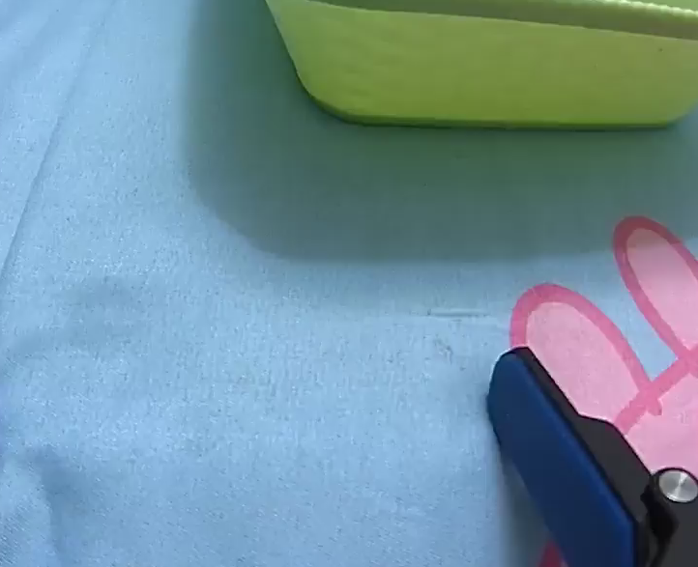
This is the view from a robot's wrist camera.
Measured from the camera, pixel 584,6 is 10.6 cm away.
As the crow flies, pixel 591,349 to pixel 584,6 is 7.3 cm.
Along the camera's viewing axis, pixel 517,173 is 15.2 cm out.
